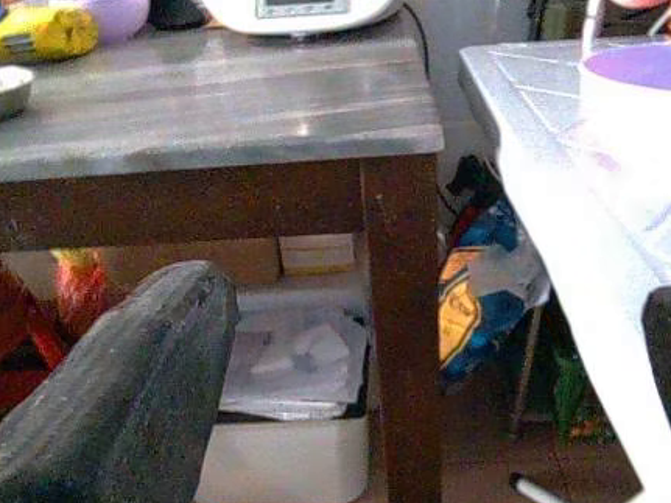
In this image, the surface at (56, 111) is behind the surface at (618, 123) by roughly 31.1 centimetres.
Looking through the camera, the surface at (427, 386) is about 63.4 centimetres away.
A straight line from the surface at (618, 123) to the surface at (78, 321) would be 109.1 centimetres long.
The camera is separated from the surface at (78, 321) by 119.5 centimetres.
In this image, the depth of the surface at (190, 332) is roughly 8.2 centimetres.
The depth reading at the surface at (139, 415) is 6.8 centimetres.
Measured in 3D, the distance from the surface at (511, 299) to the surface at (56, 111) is 59.4 centimetres.
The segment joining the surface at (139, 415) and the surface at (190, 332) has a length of 1.6 centimetres.
